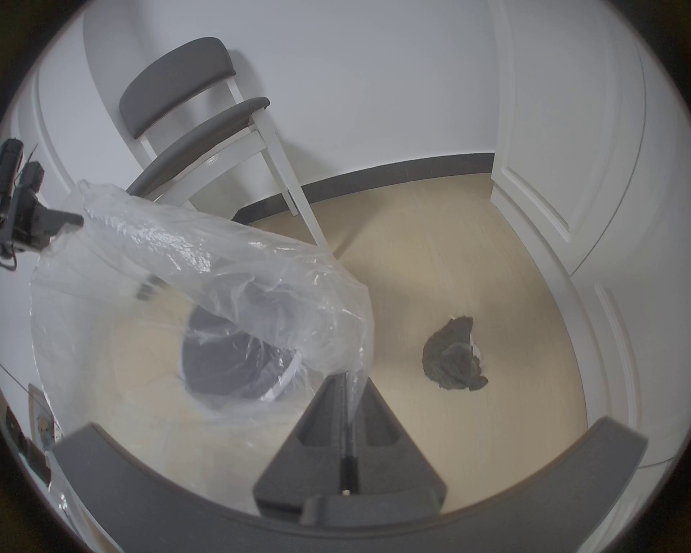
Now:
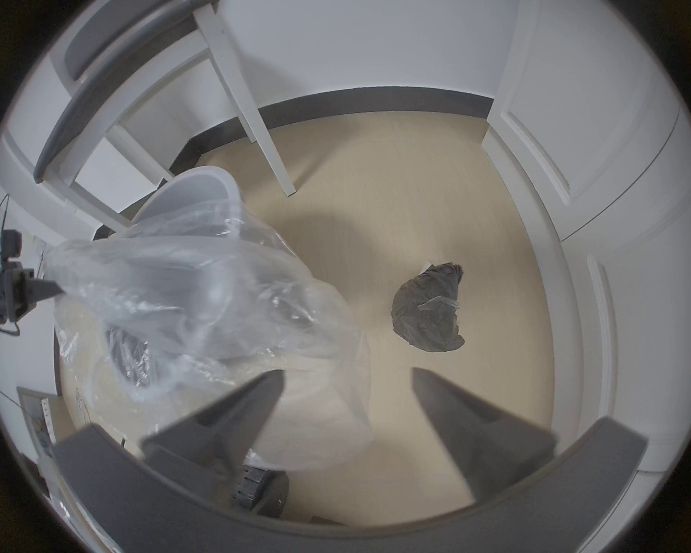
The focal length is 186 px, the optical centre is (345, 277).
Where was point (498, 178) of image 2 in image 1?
[509, 228]
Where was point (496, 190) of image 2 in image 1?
[508, 240]
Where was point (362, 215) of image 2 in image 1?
[393, 279]
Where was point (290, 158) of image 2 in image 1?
[329, 232]
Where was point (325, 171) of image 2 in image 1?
[359, 243]
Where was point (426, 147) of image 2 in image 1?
[442, 212]
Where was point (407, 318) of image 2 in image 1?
[434, 362]
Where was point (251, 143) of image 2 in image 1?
[293, 216]
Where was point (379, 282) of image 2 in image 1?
[411, 336]
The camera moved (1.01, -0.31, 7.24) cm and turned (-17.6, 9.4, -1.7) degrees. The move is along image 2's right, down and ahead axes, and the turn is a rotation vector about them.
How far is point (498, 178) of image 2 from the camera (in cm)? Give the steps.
Same point in image 1: (509, 228)
Lens distortion: too large to triangulate
Estimated depth: about 38.5 cm
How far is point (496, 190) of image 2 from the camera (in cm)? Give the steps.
Same point in image 1: (508, 240)
Lens distortion: too large to triangulate
Estimated depth: about 37.4 cm
